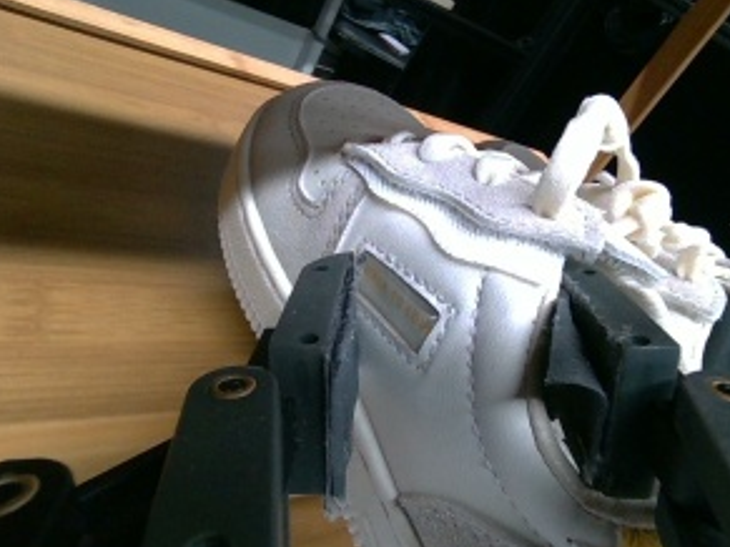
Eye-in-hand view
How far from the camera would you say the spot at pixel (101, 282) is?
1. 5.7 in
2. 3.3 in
1
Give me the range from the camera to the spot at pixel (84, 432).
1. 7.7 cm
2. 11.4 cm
2
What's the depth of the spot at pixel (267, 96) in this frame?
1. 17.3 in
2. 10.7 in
2
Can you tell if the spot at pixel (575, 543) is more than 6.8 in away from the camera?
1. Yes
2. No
2
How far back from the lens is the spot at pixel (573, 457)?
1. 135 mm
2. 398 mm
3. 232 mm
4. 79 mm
4
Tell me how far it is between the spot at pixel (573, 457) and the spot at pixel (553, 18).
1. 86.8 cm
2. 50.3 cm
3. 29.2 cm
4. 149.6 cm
4
